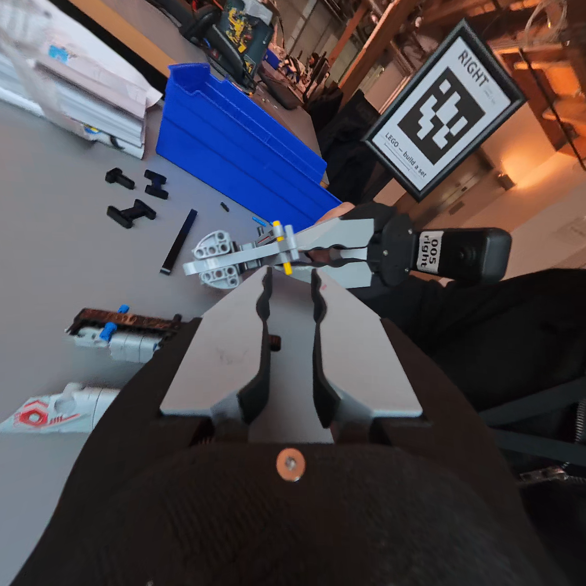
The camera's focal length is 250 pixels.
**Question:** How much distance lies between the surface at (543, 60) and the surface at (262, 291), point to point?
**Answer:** They're about 608.8 cm apart.

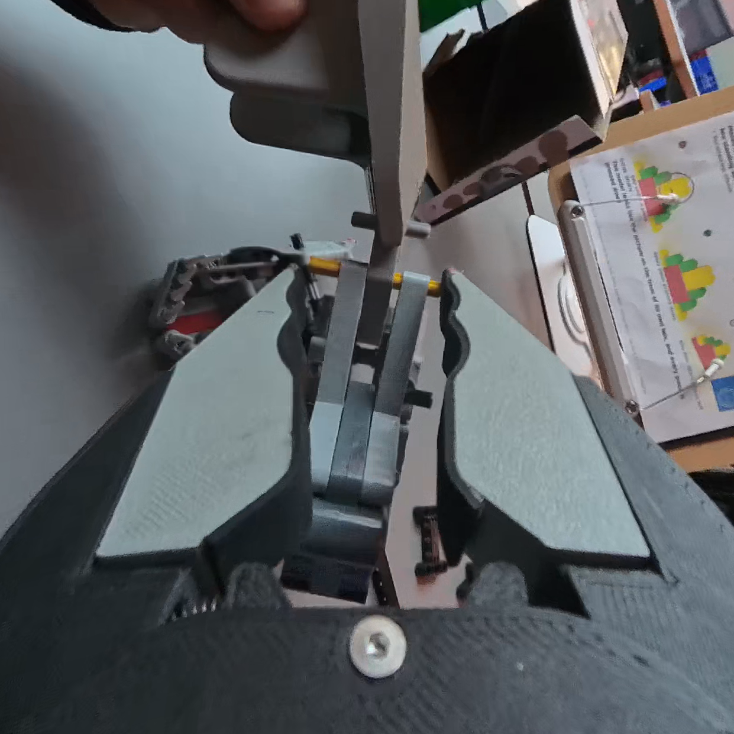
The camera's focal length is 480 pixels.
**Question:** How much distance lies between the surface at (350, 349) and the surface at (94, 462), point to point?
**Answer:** They're about 7.1 cm apart.

